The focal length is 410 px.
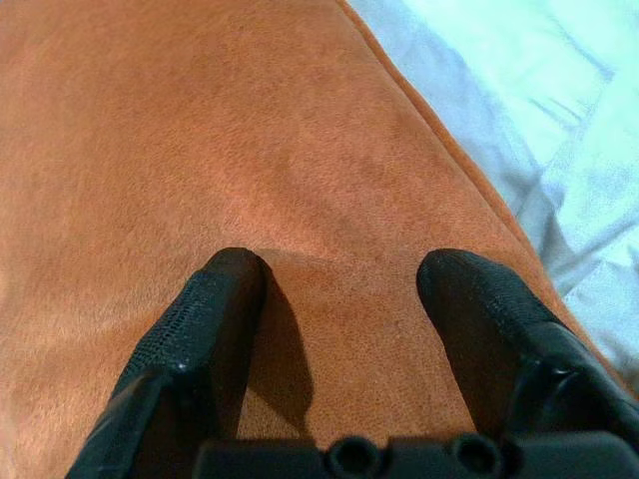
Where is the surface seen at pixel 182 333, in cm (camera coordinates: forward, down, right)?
(6.6, 1.6, -2.3)

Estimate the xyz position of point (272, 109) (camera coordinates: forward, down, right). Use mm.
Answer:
(123, -40, -15)

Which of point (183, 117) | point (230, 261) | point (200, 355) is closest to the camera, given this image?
point (200, 355)

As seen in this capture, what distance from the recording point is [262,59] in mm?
128

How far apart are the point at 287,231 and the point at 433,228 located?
0.041 m

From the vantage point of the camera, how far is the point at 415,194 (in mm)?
115

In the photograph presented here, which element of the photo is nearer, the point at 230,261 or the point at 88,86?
the point at 230,261

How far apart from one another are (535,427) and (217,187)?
0.093 meters

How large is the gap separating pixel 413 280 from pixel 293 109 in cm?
6.3

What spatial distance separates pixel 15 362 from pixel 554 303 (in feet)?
0.464

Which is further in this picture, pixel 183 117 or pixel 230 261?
pixel 183 117

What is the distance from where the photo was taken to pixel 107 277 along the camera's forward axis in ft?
0.359

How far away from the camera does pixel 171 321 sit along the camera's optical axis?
0.223 feet

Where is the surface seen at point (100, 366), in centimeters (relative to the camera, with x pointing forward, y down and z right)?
(10.1, 3.2, -5.5)

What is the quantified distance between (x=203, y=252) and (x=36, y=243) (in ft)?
0.172

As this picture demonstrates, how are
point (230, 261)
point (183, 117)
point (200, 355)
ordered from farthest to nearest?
point (183, 117), point (230, 261), point (200, 355)

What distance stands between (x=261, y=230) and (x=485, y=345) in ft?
0.211

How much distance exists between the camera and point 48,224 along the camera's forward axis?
11.9 cm

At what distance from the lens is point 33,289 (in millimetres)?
114

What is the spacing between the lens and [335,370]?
0.324 feet

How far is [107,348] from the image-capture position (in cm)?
10.2

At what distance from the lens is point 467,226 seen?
11.1 cm

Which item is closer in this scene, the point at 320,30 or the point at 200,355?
the point at 200,355
